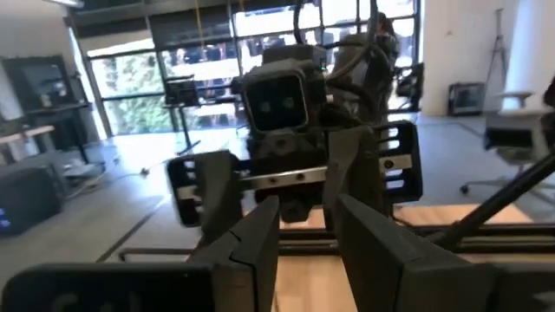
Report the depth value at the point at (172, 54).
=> 4332 mm.
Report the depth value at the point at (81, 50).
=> 4409 mm.
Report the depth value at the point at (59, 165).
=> 3157 mm.
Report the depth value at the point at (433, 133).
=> 3927 mm.
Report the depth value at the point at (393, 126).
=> 204 mm.
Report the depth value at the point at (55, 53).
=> 3886 mm.
